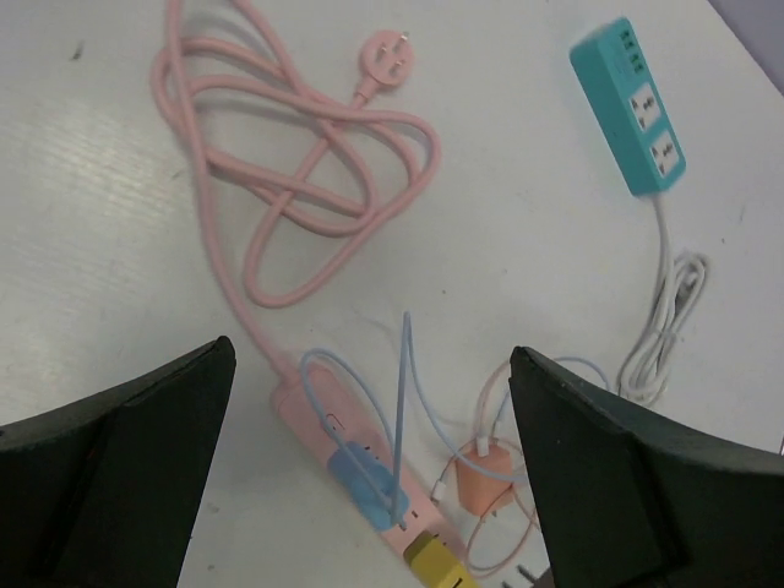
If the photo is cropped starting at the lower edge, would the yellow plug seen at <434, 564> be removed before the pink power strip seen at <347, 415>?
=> yes
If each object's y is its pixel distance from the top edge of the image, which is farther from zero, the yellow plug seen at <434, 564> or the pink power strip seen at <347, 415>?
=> the yellow plug
